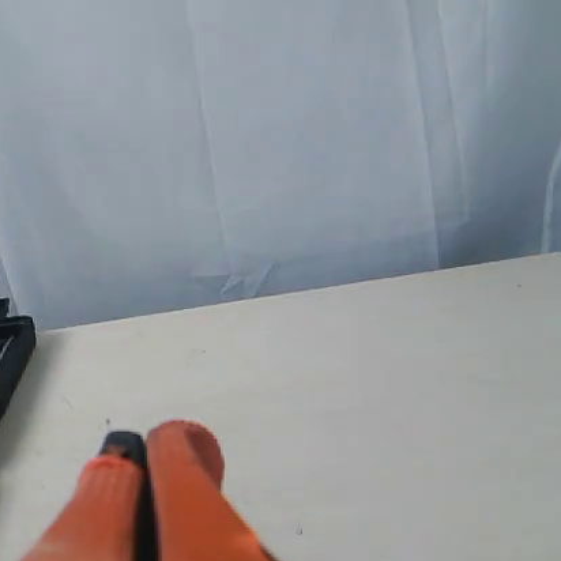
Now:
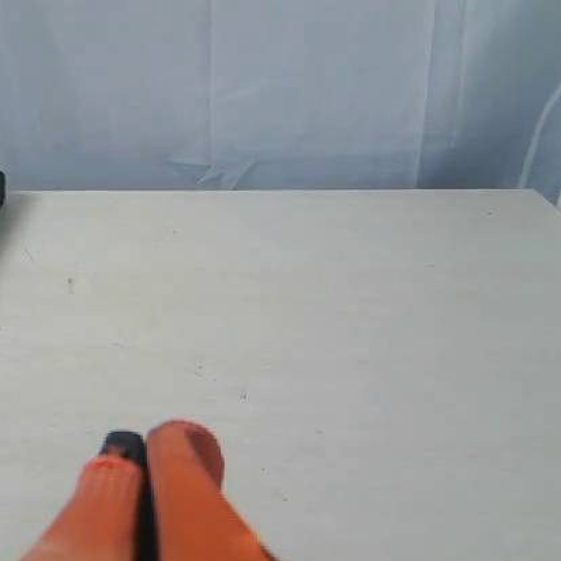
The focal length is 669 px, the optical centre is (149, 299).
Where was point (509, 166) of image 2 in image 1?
[529, 230]
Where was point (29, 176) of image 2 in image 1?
[57, 317]
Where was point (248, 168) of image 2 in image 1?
[267, 272]
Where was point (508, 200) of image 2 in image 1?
[535, 268]
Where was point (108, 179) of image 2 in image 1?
[132, 303]
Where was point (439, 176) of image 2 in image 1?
[460, 250]
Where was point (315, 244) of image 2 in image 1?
[346, 345]
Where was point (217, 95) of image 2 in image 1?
[224, 210]
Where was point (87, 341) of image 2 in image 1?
hidden
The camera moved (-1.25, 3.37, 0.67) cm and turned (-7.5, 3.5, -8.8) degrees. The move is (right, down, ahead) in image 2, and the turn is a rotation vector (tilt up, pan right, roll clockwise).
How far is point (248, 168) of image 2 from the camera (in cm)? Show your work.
In image 1: (267, 272)
Lens distortion: small
With the camera's turn undone = (267, 272) rotated by (7.5, -3.5, 8.8) degrees = (236, 200)
Parallax in y = 200 - 168 = 32 px
Pixels from centre = 200 - 299 = -99 px
Depth = (focal length · move down - pixels from centre · move ahead) / parallax = (669 · 3.37 - (-99) · 0.67) / 32 = (2254.53 - (-66.33)) / 32 = 2320.86 / 32 = 72.5 cm
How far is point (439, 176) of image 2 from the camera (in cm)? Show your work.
In image 1: (460, 250)
Lens distortion: small
With the camera's turn undone = (460, 250) rotated by (7.5, -3.5, 8.8) degrees = (426, 208)
Parallax in y = 208 - 176 = 32 px
Pixels from centre = 208 - 299 = -91 px
Depth = (focal length · move down - pixels from centre · move ahead) / parallax = (669 · 3.37 - (-91) · 0.67) / 32 = (2254.53 - (-60.97)) / 32 = 2315.5 / 32 = 72.4 cm
